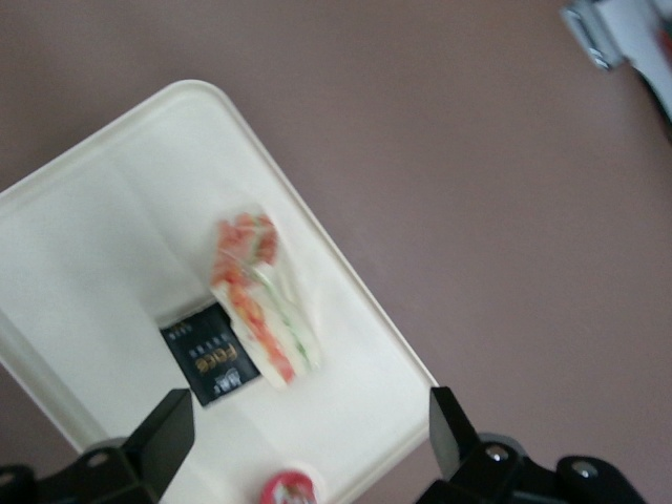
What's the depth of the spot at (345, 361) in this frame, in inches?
14.5 inches
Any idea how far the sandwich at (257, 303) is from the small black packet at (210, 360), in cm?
5.8 centimeters
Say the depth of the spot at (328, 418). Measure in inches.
14.3 inches
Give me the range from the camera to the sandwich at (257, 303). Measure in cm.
33.7 centimeters
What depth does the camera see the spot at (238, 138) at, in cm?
35.4 centimeters
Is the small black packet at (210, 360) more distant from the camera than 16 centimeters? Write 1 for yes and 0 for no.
1
